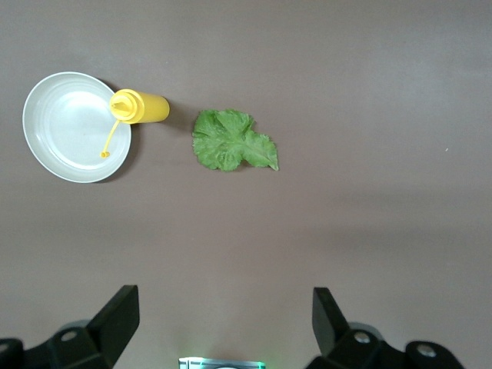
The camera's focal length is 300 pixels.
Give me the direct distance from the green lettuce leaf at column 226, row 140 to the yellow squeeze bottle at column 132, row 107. Estimated: 187 millimetres.
